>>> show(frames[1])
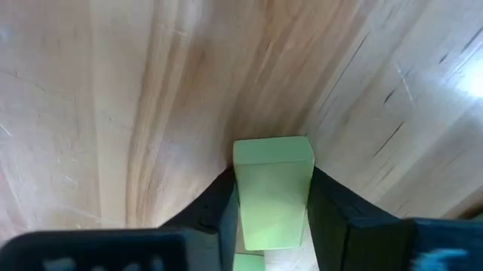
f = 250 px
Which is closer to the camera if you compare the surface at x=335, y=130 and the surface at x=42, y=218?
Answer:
the surface at x=335, y=130
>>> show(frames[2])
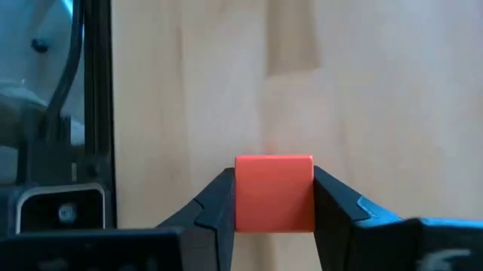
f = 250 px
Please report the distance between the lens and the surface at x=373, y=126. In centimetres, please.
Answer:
12.4 cm
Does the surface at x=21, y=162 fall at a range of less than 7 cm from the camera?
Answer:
no
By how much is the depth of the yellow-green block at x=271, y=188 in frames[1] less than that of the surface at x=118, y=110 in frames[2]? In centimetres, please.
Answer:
6.2 cm
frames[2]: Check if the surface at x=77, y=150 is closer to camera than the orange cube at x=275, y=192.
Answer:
no
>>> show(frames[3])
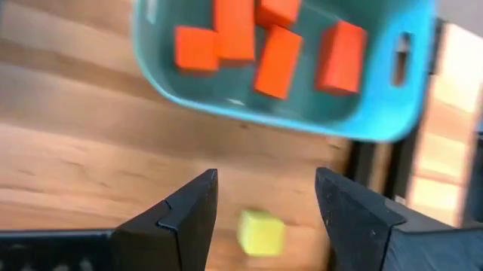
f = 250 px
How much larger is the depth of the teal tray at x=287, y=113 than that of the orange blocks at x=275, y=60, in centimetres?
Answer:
3.2 cm
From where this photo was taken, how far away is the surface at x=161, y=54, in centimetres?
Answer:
20.5 cm
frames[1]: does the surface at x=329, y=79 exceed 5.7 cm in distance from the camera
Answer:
yes
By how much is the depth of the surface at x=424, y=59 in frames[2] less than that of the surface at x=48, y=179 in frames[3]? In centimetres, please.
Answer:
6.7 cm
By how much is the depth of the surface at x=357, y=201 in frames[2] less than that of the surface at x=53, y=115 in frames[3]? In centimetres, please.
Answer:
11.7 cm
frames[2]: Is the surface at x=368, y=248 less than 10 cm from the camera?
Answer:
yes
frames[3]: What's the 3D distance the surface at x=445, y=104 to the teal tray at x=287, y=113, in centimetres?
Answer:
21.9 cm
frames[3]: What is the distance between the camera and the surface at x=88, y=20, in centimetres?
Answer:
19.5 cm
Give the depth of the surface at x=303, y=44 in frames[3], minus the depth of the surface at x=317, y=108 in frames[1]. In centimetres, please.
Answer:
15.8 cm
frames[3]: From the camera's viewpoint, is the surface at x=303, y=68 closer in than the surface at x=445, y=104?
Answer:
yes
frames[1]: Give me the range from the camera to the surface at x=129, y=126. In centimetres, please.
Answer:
9.1 cm
